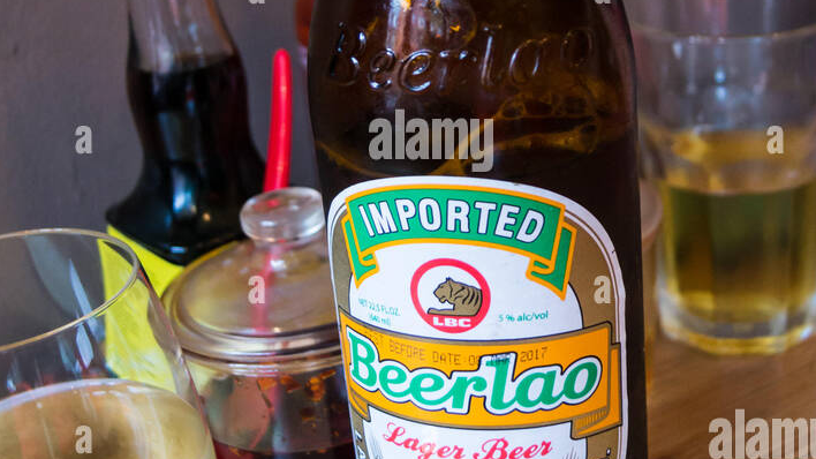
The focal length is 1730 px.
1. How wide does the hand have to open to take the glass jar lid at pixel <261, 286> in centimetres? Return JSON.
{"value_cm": 5.2}
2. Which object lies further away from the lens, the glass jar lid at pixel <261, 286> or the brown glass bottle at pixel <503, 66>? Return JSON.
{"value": "glass jar lid"}
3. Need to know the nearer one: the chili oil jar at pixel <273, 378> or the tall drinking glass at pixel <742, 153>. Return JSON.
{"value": "chili oil jar"}
